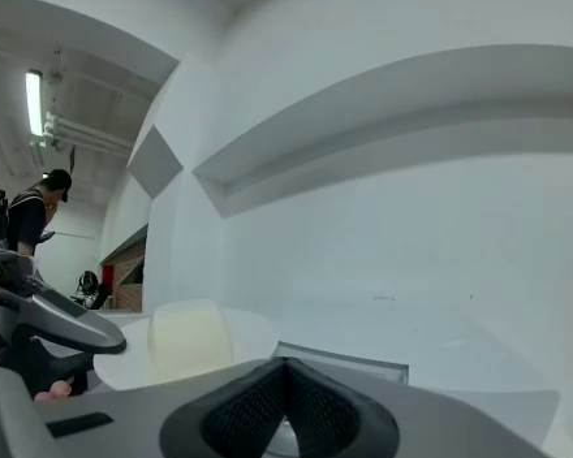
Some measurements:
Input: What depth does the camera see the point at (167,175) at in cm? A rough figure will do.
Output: About 76 cm.
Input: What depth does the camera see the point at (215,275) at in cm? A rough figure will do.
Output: About 71 cm.
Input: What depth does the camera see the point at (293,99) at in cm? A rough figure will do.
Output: About 43 cm.
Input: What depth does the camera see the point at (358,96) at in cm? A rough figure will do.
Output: About 40 cm.
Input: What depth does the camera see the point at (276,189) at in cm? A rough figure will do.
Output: About 63 cm.
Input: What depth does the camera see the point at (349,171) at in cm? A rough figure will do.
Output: About 49 cm.
